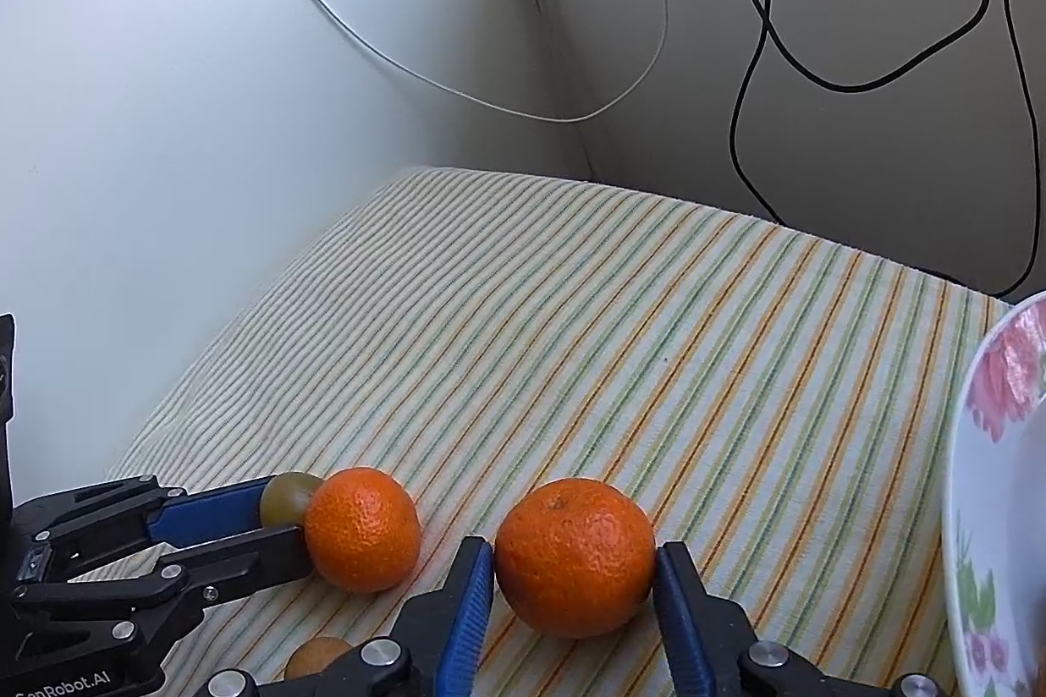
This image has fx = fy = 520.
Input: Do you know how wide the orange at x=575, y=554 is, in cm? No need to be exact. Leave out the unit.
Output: 4
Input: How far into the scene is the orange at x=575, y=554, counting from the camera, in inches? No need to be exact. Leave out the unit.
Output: 4
